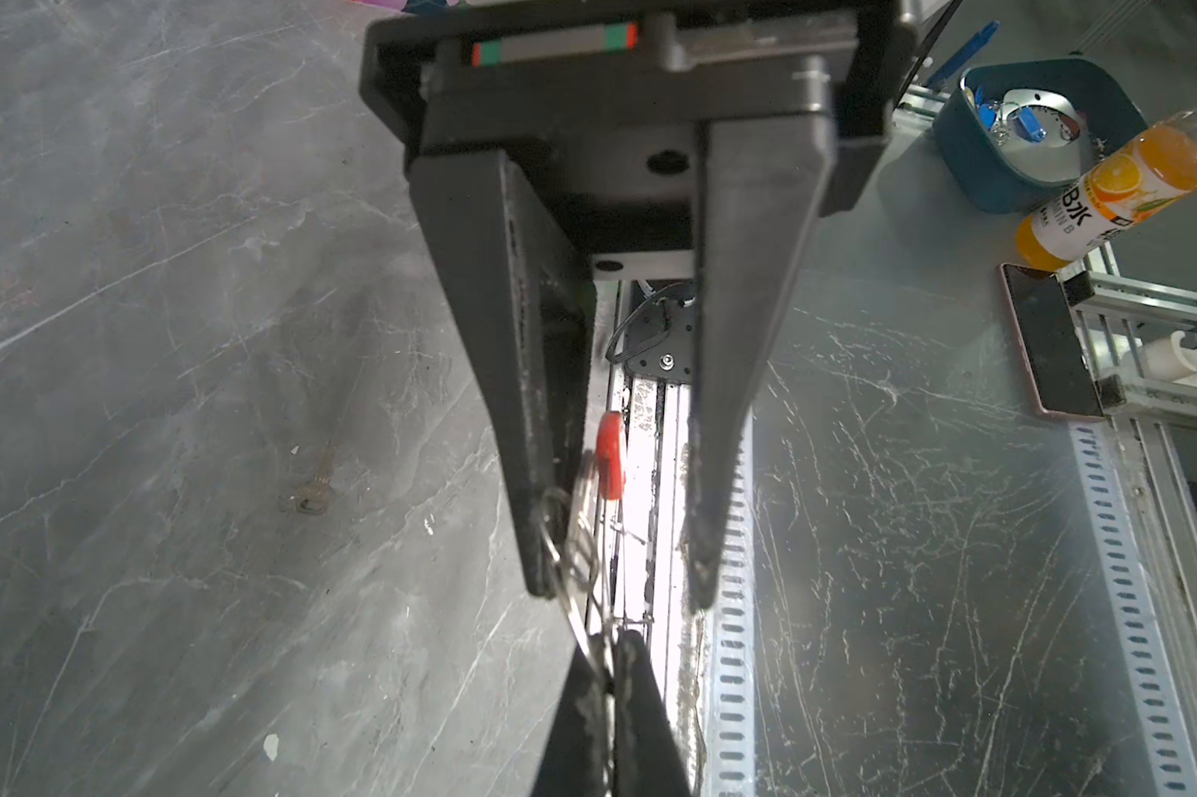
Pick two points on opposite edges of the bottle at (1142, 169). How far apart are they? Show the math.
Real span ≈ 6.4 cm
Edge pixels: (1126, 144), (1166, 206)
Span in pixels = √((1166 − 1126)² + (206 − 144)²) = 74 px
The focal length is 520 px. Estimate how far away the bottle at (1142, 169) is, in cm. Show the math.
Distance = focal length × real span ÷ span in pixels = 520 × 6.4 ÷ 74 = 45.0 cm
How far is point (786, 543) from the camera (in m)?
0.42
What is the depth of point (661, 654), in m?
0.38
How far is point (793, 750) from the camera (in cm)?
37.2
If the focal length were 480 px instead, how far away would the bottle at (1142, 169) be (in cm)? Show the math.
Distance = focal length × real span ÷ span in pixels = 480 × 6.4 ÷ 74 = 41.5 cm
